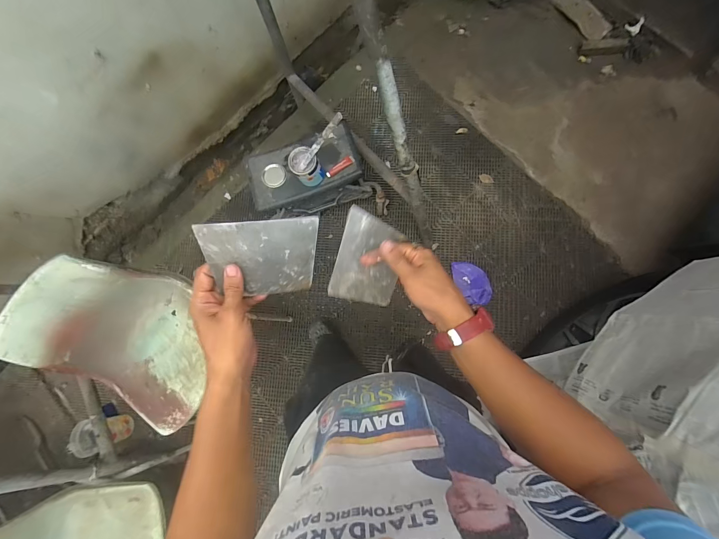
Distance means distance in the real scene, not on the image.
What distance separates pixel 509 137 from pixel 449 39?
0.577 metres

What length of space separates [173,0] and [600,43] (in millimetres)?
1754

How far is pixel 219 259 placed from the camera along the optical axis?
0.387 meters

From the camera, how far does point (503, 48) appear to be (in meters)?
1.551

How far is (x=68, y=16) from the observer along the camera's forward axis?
3.059 ft

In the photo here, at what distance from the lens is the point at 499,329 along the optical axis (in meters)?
1.393

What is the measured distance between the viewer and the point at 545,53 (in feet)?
4.954

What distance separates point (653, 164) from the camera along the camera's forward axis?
4.504 feet

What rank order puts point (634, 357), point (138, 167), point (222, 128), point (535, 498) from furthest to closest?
point (222, 128)
point (138, 167)
point (634, 357)
point (535, 498)

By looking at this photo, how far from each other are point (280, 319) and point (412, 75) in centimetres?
130.5

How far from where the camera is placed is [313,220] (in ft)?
1.304

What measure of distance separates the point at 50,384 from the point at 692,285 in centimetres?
253.5

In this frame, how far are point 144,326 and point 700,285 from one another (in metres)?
1.635

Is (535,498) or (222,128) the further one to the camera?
(222,128)

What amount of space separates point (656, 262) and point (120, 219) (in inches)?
98.35

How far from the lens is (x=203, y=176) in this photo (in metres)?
1.804

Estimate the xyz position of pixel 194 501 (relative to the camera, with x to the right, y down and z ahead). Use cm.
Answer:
(-17.3, 24.2, 32.6)

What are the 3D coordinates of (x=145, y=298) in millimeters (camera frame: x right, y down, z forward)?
(-757, 103, 1103)

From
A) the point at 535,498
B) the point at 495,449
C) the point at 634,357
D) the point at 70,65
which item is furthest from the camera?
the point at 70,65

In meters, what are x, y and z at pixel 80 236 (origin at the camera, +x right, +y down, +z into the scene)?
(-1.375, -0.164, 1.535)

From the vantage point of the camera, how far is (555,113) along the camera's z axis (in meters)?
1.365

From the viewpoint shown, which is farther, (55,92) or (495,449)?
(55,92)

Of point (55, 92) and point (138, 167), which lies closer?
point (55, 92)
